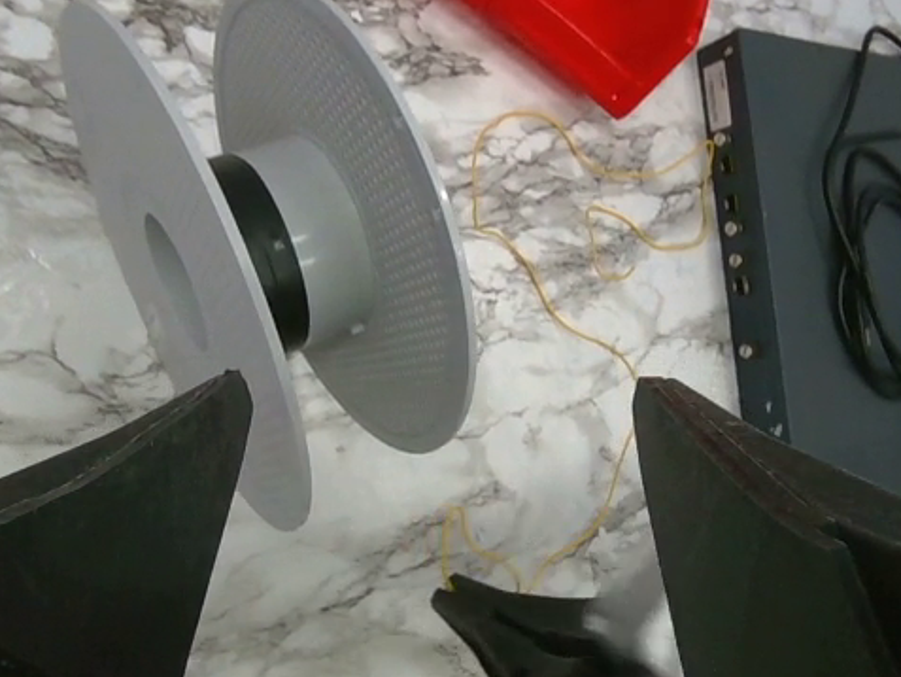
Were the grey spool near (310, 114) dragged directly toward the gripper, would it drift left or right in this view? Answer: right
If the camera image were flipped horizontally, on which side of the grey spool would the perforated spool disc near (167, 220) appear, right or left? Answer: right
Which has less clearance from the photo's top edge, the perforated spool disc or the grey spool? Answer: the grey spool
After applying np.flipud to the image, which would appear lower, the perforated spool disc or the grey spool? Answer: the grey spool
